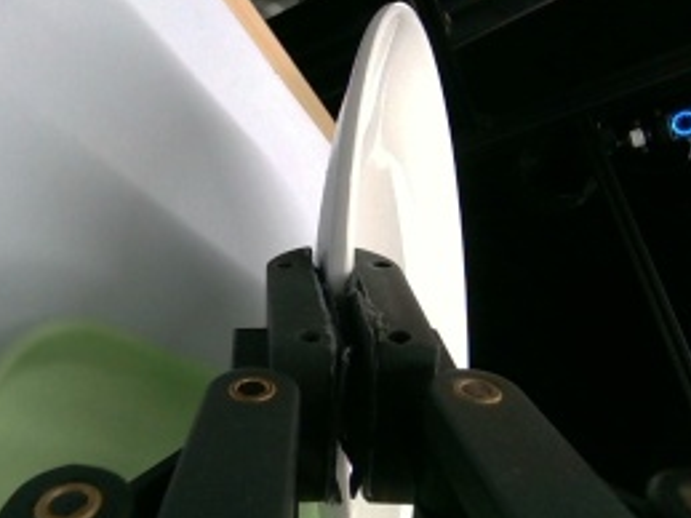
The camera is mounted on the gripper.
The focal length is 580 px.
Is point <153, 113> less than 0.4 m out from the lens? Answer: yes
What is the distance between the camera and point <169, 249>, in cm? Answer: 21.6 cm
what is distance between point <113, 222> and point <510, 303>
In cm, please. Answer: 143.9 cm
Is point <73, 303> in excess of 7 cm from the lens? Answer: yes
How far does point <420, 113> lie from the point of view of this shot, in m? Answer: 0.240 m
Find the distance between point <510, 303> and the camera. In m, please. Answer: 1.535 m
